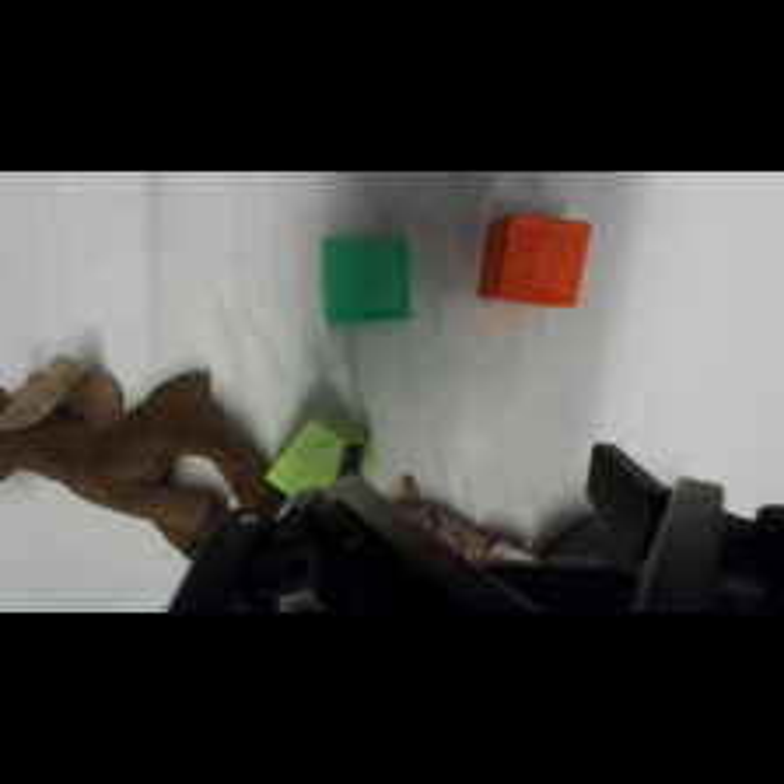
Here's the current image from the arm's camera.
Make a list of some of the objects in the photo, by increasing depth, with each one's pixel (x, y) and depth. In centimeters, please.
green block: [365, 281], 27.3 cm
red block: [537, 260], 27.7 cm
brown stuffed animal: [64, 425], 29.3 cm
lime green block: [313, 460], 29.6 cm
brown stuffed animal: [470, 544], 36.2 cm

